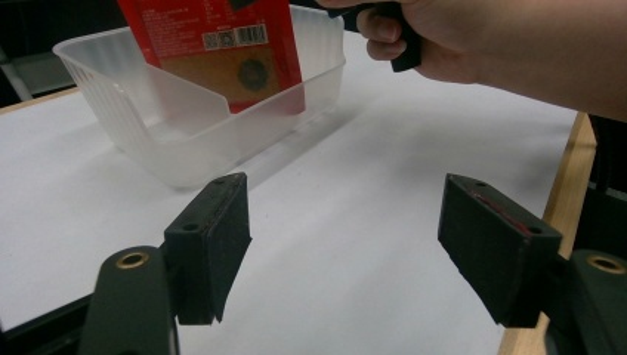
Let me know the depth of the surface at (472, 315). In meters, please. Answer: 0.179 m.
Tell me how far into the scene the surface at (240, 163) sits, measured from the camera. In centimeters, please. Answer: 28.1 cm.
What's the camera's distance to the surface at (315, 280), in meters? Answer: 0.195 m.
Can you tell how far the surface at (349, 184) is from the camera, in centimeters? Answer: 26.5 cm.
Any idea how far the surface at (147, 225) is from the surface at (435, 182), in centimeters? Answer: 22.7 cm.
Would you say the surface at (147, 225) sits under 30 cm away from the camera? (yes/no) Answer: Yes.
